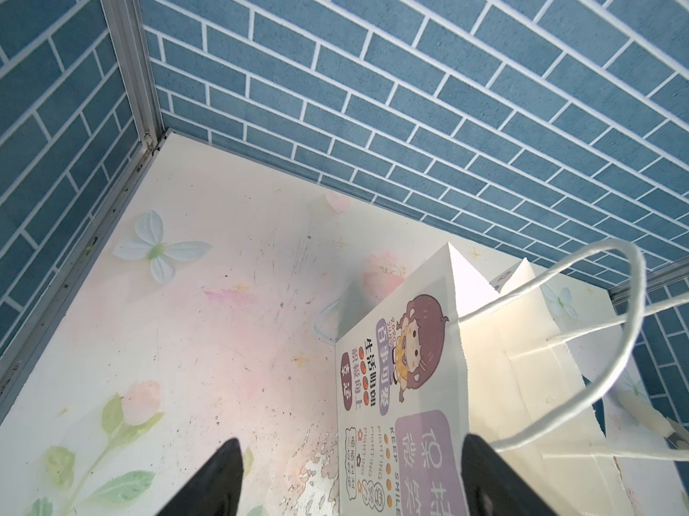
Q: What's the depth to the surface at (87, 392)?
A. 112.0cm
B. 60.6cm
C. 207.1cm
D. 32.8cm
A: D
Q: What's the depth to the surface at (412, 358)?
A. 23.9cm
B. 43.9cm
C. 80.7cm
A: A
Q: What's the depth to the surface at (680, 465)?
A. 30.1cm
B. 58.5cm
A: B
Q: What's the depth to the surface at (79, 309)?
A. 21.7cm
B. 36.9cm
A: B
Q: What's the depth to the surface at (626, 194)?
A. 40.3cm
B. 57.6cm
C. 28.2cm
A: B
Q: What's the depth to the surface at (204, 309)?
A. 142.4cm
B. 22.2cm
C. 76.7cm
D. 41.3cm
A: D
